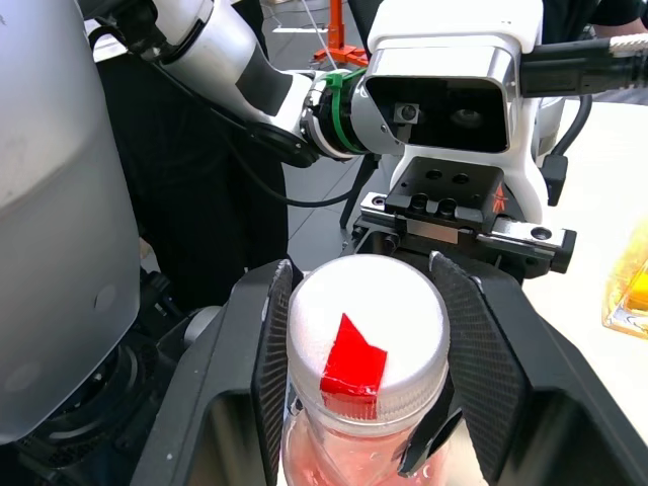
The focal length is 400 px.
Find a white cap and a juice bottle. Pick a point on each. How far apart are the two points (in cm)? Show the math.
White cap: at (392, 304), depth: about 9.1 cm
Juice bottle: at (370, 333), depth: about 8.7 cm
Gap across the image: about 0.8 cm
Depth gap = 9.1 - 8.7 = 0.4 cm
Distance = sqrt(gap across the image^2 + depth gap^2) = sqrt(0.8^2 + 0.4^2) = 0.9 cm
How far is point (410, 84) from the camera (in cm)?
11.4
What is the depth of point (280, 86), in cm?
31.6
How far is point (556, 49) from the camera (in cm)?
11.1
